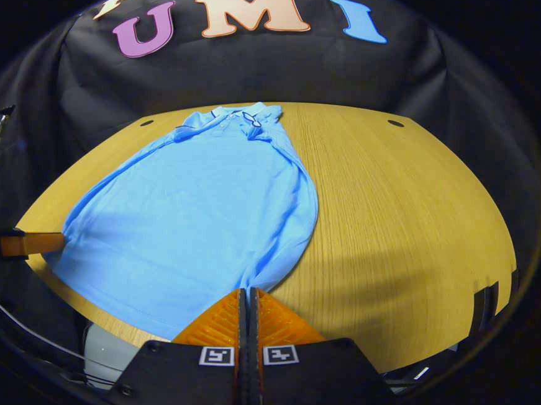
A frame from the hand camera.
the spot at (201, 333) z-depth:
75 mm.
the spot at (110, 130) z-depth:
581 mm.
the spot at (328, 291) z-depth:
145 mm.
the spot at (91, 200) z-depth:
237 mm.
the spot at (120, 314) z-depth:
115 mm.
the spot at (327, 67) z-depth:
505 mm.
